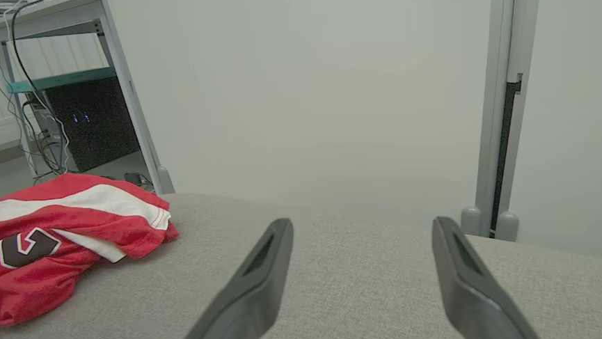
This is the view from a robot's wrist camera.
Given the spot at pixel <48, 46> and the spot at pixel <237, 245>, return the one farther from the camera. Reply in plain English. Checking the spot at pixel <48, 46> against the spot at pixel <237, 245>, the farther from the camera turns out to be the spot at pixel <48, 46>.
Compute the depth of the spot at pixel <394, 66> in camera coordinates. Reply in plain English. The z-distance from the camera to the spot at pixel <394, 66> is 24.8 inches.
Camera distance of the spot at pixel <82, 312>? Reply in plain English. The estimated depth of the spot at pixel <82, 312> from the camera is 13.1 inches.
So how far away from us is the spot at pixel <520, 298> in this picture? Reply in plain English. The spot at pixel <520, 298> lies at roughly 10.0 inches from the camera.
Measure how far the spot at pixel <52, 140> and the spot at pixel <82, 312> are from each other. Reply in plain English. In the real scene, the spot at pixel <52, 140> and the spot at pixel <82, 312> are separated by 59.9 inches, point to point.
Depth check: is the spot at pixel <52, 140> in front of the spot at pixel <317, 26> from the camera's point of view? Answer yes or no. No
